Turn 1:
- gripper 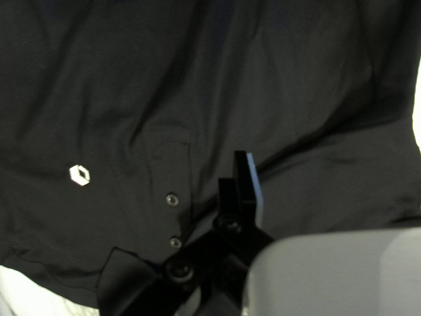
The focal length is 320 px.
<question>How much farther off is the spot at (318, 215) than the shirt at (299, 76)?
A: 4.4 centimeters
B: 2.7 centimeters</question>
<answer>A</answer>
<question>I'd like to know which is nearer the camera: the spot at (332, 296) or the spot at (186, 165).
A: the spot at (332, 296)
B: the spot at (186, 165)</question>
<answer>A</answer>
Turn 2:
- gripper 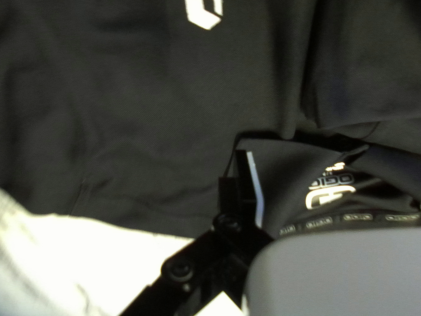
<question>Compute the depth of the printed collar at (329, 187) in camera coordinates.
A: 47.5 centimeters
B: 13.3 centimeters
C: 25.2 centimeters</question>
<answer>C</answer>
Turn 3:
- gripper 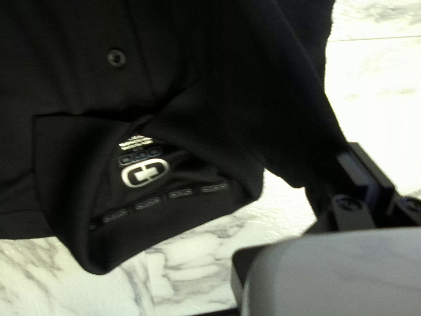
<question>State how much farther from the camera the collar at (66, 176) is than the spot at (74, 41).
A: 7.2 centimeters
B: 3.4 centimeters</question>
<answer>B</answer>
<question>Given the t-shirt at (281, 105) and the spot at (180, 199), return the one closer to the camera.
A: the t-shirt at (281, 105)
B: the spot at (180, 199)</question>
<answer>A</answer>
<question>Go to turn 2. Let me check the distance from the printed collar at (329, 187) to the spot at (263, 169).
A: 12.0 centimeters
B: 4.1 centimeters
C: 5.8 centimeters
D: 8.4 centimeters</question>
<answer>C</answer>
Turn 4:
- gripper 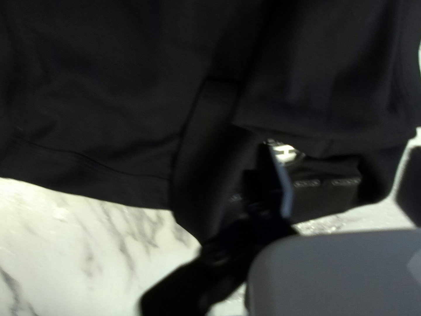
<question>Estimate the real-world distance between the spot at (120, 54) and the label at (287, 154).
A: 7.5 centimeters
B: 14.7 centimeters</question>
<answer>B</answer>
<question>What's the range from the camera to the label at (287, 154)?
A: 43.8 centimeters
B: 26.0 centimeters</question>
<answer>B</answer>
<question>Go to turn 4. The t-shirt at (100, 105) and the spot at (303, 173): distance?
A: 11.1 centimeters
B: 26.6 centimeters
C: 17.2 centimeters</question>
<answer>C</answer>
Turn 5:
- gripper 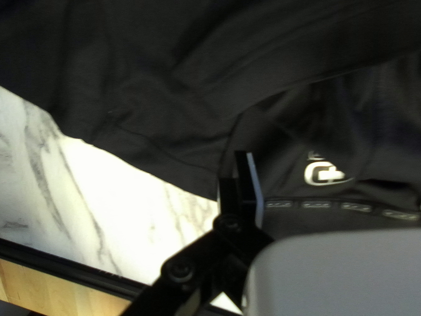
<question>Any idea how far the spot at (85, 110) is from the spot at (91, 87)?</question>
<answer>2.1 centimeters</answer>
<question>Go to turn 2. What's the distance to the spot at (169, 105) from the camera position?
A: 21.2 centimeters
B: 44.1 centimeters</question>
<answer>A</answer>
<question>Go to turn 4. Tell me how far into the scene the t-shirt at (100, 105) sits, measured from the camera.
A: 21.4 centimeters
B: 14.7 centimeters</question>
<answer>A</answer>
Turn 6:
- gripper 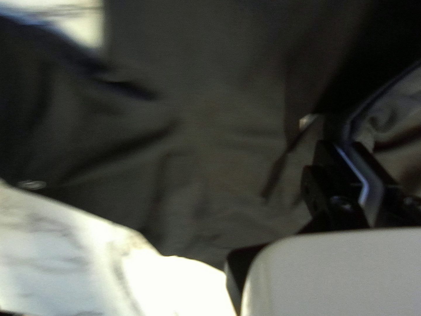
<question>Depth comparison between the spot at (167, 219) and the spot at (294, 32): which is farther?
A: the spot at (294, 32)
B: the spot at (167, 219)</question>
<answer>B</answer>
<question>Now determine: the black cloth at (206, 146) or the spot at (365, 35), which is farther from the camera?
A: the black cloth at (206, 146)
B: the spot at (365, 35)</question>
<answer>A</answer>
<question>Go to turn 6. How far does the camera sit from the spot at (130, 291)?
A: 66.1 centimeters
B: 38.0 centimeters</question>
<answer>B</answer>
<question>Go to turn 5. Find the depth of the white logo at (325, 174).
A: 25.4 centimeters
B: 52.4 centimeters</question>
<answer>A</answer>
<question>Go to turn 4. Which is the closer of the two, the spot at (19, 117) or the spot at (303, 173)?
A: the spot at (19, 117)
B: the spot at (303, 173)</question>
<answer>A</answer>
